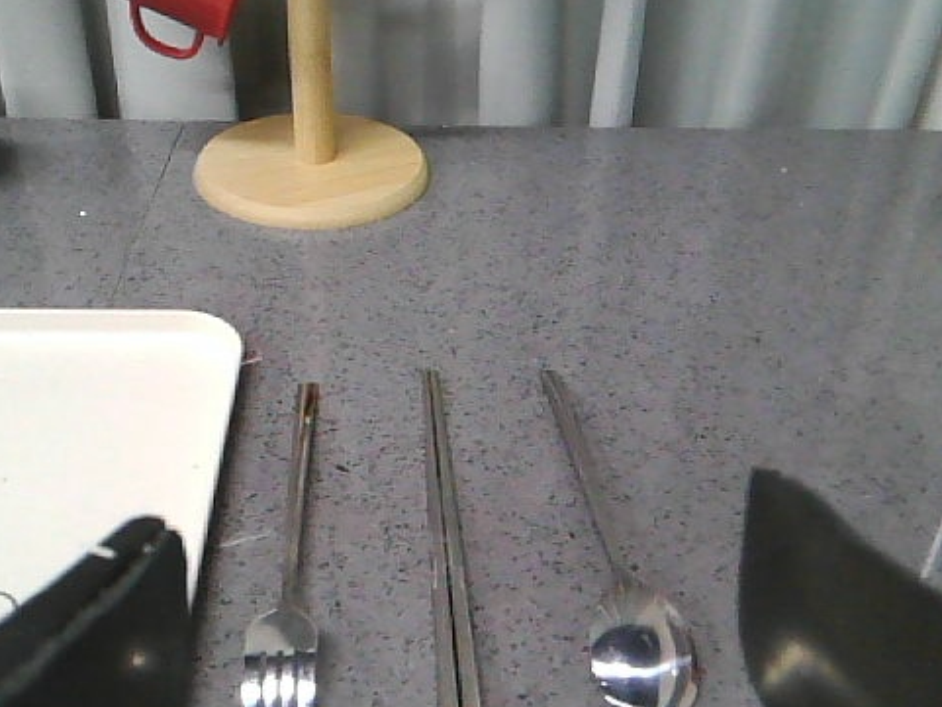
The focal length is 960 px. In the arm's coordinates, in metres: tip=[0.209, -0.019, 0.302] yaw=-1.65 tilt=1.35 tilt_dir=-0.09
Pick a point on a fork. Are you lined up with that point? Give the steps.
Fork: at (282, 639)
Spot straight below the gripper: below the picture
Gap right in the picture: about -0.063 m
Gap up in the picture: about 0.132 m
Picture right, in the arm's axes = (cos(yaw), sin(yaw)) = (cos(-1.65), sin(-1.65)) = (-0.079, -0.997)
Picture up, in the arm's axes = (-sin(yaw), cos(yaw)) = (0.997, -0.079)
Move = gap right * picture right + gap up * picture up = -0.063 * (-0.079, -0.997) + 0.132 * (0.997, -0.079) = (0.137, 0.052) m
Goal = tip + move = (0.209, -0.019) + (0.137, 0.052) = (0.346, 0.033) m
Length of the move = sqrt(0.137^2 + 0.052^2) = 0.147 m
Lined up (within 0.02 m)? 0.147 >= 0.02, so no
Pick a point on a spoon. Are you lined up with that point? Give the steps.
Spoon: at (643, 659)
Spot straight below the gripper: below the picture
Gap right in the picture: about 0.059 m
Gap up in the picture: about 0.132 m
Picture right, in the arm's axes = (cos(yaw), sin(yaw)) = (cos(-1.65), sin(-1.65)) = (-0.079, -0.997)
Picture up, in the arm's axes = (-sin(yaw), cos(yaw)) = (0.997, -0.079)
Move = gap right * picture right + gap up * picture up = 0.059 * (-0.079, -0.997) + 0.132 * (0.997, -0.079) = (0.127, -0.069) m
Goal = tip + move = (0.209, -0.019) + (0.127, -0.069) = (0.336, -0.088) m
Length of the move = sqrt(0.127^2 + (-0.069)^2) = 0.145 m
Lined up (within 0.02 m)? 0.145 >= 0.02, so no
